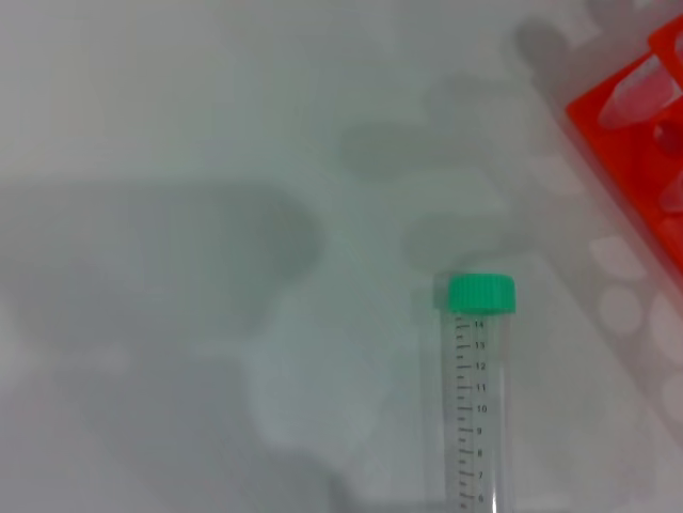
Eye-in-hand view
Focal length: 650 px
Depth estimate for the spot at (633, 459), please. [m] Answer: 0.206 meters or so.
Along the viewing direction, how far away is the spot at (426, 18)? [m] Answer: Roughly 0.221 meters from the viewpoint.
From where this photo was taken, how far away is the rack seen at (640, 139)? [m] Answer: It's 0.219 meters away.
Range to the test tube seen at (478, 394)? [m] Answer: It's 0.197 meters away.
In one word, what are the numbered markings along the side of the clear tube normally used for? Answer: Measuring
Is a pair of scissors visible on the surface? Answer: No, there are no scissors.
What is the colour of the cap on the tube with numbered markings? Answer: Bright green
